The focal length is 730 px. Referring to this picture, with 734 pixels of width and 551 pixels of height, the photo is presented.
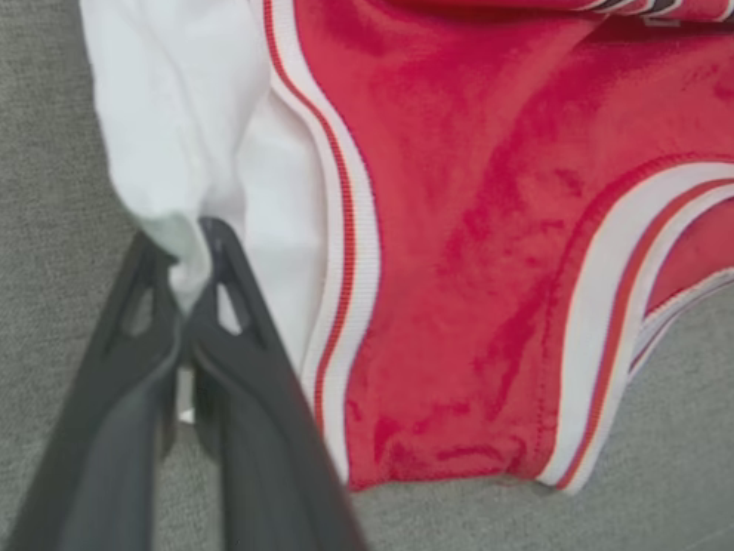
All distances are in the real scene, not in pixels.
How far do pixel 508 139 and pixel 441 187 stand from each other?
0.103 feet

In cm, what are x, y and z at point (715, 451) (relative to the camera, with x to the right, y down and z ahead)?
(10.3, 5.2, 26.3)

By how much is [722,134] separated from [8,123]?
231 mm

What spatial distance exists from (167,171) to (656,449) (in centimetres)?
19.9

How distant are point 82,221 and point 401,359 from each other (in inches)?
3.56

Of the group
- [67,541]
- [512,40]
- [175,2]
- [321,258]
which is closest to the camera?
[67,541]

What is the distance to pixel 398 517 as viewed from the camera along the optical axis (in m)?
0.20

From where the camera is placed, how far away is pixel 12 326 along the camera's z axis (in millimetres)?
153

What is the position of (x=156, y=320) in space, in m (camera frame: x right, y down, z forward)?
(-0.024, 0.005, 0.082)

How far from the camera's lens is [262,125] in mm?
180

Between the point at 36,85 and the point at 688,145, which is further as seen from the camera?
the point at 688,145

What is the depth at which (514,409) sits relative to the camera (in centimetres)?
21.4

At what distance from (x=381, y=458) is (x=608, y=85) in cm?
13.8

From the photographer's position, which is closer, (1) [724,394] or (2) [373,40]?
(2) [373,40]

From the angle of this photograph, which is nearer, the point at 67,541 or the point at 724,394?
the point at 67,541

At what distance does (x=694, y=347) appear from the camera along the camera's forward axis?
0.26m

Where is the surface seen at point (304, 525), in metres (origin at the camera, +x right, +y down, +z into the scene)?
(-0.006, 0.022, 0.067)

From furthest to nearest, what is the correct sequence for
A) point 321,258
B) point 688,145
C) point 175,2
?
point 688,145
point 321,258
point 175,2

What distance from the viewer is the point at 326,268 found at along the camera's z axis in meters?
0.18

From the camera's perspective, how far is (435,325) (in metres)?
0.21

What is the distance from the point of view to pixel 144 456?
0.224ft

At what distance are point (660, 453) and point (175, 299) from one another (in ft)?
0.67

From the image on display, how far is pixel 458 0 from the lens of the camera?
212 millimetres
